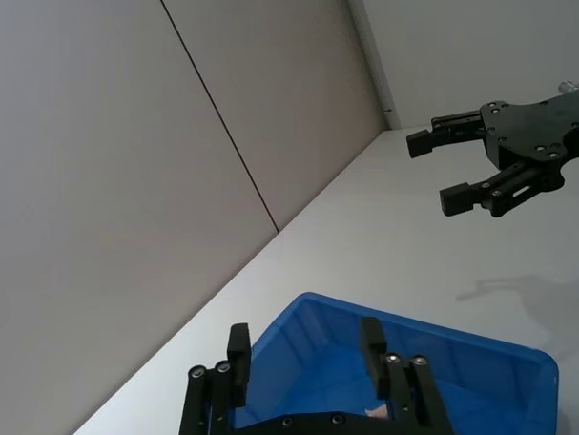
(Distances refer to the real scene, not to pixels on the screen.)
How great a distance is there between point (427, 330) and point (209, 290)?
1.244ft

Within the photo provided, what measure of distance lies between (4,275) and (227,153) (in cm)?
34.3

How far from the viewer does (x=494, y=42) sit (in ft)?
2.171

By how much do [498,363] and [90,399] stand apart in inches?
18.78

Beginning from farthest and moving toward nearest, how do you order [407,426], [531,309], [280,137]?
[280,137], [531,309], [407,426]

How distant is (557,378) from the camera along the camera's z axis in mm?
246

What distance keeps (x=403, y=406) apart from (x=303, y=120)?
658mm

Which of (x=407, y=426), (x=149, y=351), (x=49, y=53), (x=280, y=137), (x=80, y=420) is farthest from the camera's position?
(x=280, y=137)

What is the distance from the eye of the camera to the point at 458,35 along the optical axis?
692 mm

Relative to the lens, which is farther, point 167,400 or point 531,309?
point 167,400

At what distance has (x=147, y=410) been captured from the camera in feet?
1.505

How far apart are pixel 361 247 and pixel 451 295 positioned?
170mm

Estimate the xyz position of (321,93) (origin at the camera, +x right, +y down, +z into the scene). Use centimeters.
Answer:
(6.6, -25.6, 76.8)

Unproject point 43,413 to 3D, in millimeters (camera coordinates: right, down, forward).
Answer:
(-295, 235, 448)

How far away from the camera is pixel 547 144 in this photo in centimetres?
23.2

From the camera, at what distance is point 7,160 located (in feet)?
1.349

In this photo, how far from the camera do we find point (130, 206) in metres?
0.511

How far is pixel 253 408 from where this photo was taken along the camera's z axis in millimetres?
348

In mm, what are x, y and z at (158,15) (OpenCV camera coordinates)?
(-186, -288, 522)

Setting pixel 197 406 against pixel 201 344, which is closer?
pixel 197 406

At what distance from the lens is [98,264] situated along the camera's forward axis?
48.6 centimetres

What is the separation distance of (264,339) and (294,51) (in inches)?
21.67

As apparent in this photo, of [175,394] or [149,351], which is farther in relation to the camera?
[149,351]
